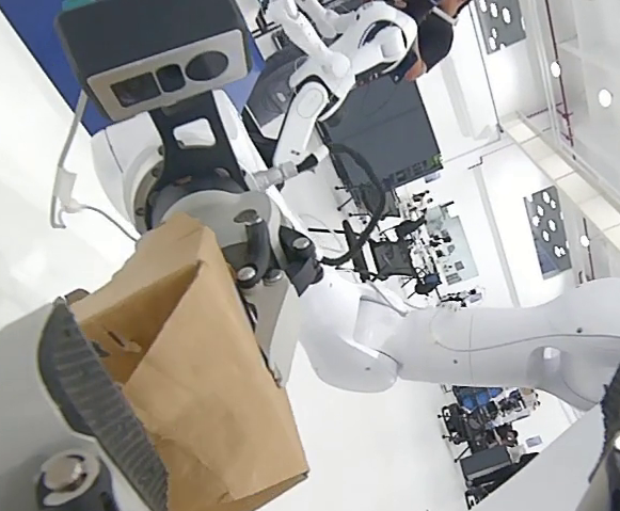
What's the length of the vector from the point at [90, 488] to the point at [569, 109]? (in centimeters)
I get 791.1 centimeters.
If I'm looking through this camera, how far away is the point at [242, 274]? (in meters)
Depth: 0.218 meters.
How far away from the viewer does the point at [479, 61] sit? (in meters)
It's about 6.750 meters away.
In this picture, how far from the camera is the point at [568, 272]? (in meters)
It's 6.387 meters away.
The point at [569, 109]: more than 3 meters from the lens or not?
yes
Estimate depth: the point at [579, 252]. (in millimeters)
Around 6356 millimeters.
